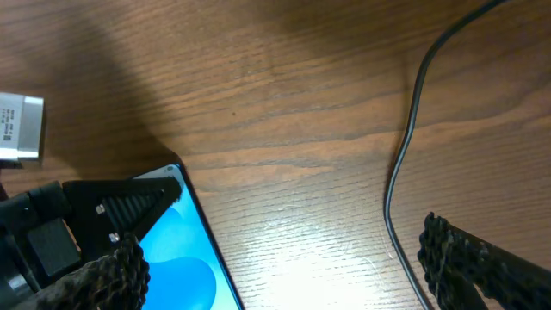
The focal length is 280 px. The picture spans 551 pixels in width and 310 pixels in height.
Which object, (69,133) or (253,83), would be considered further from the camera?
(69,133)

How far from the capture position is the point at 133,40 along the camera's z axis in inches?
9.59

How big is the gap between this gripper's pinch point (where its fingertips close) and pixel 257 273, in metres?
0.167

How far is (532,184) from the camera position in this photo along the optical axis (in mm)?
203

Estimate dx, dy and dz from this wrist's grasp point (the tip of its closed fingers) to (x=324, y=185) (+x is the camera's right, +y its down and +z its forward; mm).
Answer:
(42, -9, 133)

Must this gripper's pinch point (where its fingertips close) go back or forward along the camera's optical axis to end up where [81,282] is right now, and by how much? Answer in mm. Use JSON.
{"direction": "back", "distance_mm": 27}

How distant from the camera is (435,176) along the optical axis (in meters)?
0.213

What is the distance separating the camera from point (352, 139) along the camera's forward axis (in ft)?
0.724

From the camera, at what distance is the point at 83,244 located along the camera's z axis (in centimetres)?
16.7

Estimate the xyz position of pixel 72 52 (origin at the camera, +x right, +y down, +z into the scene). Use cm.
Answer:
(-18.4, -9.4, 25.5)

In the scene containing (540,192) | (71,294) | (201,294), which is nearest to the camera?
(71,294)

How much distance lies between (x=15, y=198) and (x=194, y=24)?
6.81 inches

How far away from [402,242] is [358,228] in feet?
0.117

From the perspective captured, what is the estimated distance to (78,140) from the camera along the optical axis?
0.860 feet

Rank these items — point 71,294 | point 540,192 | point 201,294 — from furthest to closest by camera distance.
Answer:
point 201,294 > point 540,192 > point 71,294

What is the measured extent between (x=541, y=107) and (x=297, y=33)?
0.604 ft

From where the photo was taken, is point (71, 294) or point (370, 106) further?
point (370, 106)

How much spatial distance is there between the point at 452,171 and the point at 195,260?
224 millimetres

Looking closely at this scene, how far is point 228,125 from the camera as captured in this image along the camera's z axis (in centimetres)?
23.6

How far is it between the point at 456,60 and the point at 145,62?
25.0cm

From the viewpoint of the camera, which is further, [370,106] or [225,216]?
[225,216]

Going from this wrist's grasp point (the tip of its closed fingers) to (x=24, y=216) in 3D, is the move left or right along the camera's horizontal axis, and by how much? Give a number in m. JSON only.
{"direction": "left", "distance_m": 0.129}

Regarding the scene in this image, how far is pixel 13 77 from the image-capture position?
26.9 cm

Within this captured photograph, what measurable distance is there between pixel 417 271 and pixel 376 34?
180 mm

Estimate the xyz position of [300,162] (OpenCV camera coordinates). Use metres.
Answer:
(0.022, 0.007, 0.229)

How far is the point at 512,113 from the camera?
201mm

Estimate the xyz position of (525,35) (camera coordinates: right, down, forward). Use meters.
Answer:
(0.178, -0.083, 0.195)
